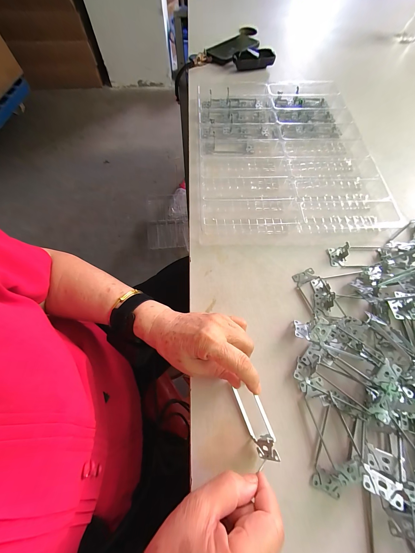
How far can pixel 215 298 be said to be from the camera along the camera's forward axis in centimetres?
32.9

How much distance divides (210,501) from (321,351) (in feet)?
0.682

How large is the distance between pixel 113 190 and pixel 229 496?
1.513m

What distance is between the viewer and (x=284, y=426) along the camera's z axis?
263 millimetres

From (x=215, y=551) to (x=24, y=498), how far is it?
143 millimetres

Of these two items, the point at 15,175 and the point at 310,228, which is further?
the point at 15,175

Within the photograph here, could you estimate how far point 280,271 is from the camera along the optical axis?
0.346 m

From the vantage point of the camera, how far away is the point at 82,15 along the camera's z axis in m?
1.450

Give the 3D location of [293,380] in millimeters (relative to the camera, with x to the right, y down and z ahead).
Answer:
(115, 140, 281)

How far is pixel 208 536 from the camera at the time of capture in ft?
0.536

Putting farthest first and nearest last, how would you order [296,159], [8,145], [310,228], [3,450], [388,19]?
[8,145] > [388,19] > [296,159] > [310,228] > [3,450]

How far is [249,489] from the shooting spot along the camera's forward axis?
19.7 cm

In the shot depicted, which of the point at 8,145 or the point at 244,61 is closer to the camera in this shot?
the point at 244,61

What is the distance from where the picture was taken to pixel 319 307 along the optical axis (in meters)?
0.320

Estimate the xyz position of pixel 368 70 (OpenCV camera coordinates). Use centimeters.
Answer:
(48.6, -62.2, 63.4)

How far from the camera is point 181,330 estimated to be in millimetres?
252

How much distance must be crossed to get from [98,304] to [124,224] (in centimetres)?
105.2

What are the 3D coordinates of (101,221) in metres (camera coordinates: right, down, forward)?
(-0.623, -0.324, 1.237)

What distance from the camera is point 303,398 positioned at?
0.272 meters

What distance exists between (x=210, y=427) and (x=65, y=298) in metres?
0.264

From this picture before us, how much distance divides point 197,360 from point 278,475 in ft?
0.524

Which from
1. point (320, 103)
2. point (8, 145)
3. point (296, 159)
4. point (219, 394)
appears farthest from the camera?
point (8, 145)

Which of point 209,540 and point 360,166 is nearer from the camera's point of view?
point 209,540
